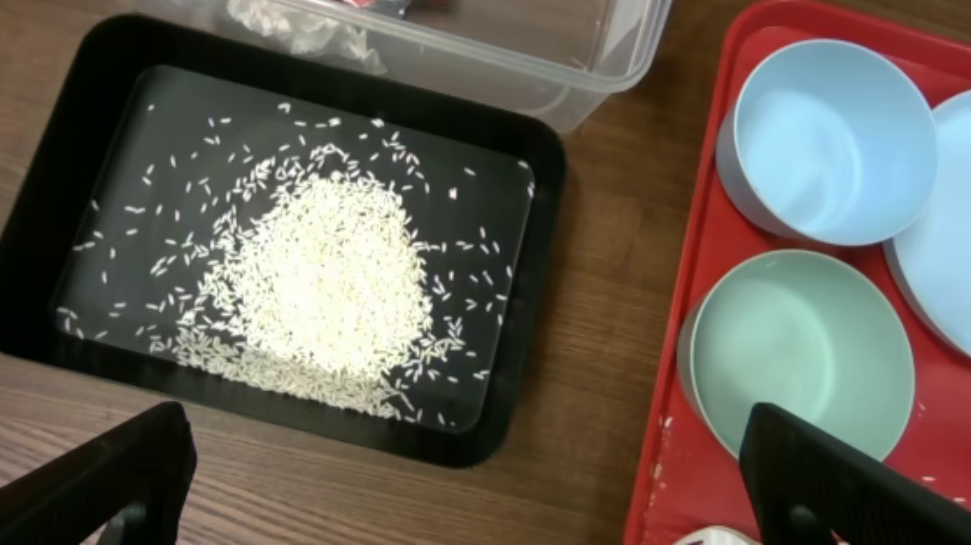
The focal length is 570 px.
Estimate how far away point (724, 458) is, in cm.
32.6
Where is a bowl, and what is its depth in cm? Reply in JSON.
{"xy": [828, 148], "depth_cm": 36.0}
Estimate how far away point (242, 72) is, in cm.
33.6
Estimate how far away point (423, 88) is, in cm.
31.6
